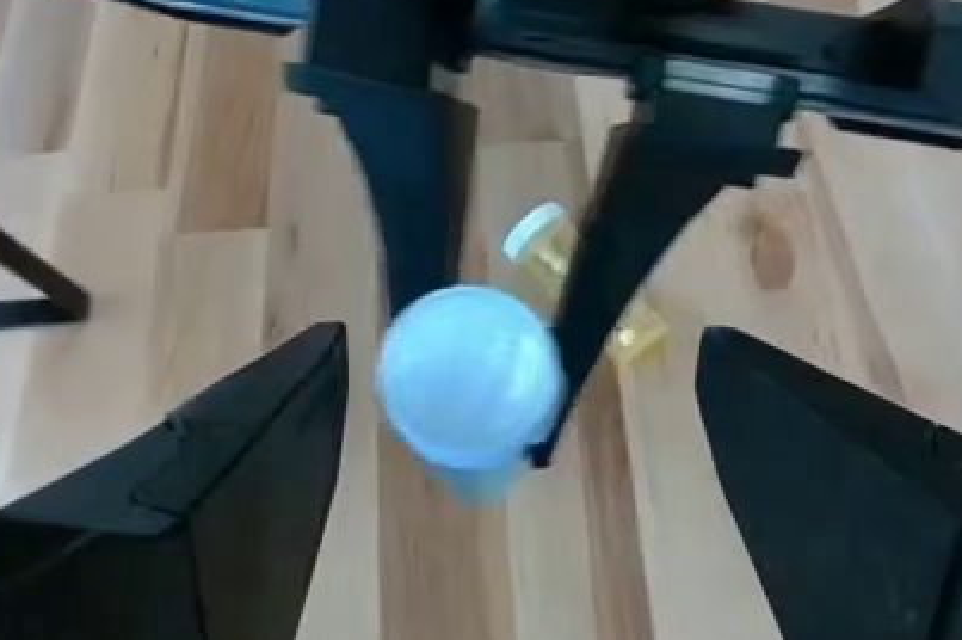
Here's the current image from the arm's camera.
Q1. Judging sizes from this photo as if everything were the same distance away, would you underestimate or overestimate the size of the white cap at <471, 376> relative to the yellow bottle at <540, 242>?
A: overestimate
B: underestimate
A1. A

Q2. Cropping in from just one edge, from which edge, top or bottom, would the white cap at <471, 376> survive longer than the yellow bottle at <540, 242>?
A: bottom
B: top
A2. B

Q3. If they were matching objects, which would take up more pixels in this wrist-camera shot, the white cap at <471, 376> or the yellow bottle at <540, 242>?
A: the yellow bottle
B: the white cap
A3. B

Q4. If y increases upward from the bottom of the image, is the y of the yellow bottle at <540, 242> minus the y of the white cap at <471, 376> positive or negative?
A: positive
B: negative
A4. A

